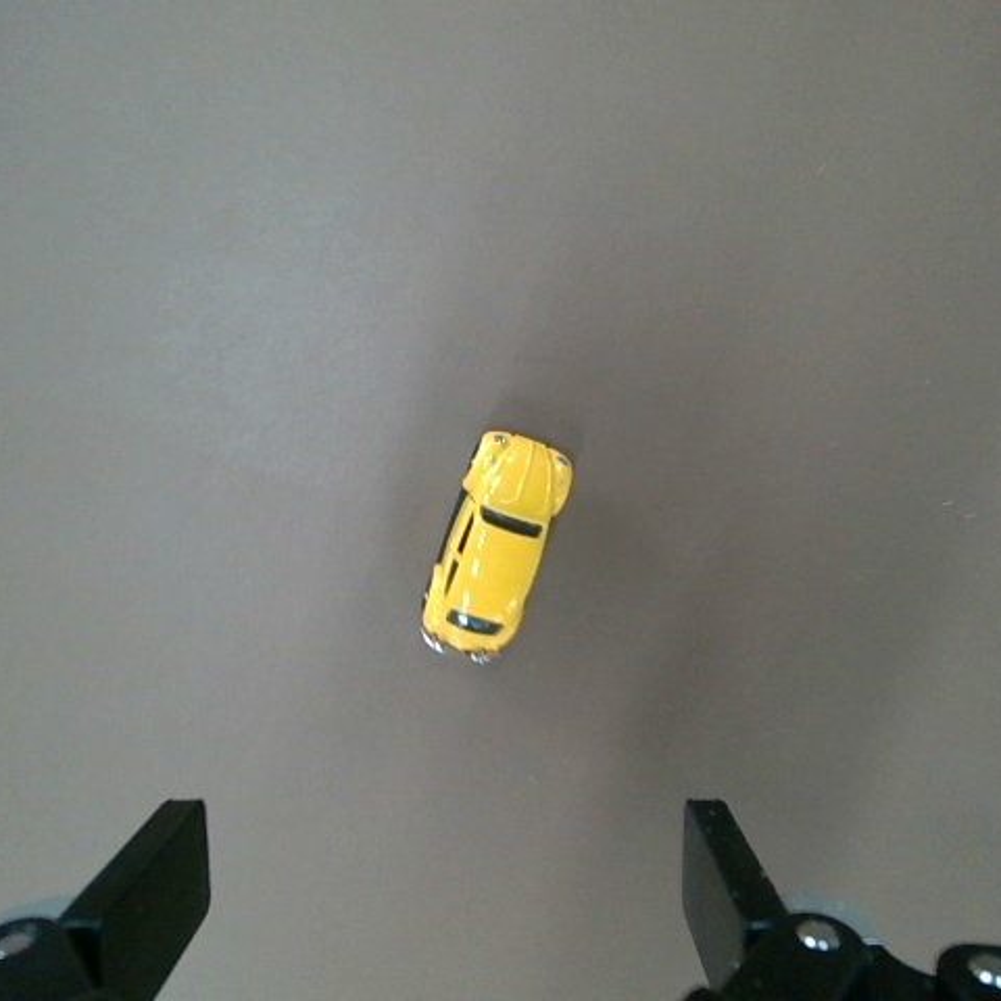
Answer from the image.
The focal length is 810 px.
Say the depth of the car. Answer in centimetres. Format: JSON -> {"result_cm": 36.8}
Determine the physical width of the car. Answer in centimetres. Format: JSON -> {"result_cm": 4.6}
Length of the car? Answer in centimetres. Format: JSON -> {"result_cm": 10.6}
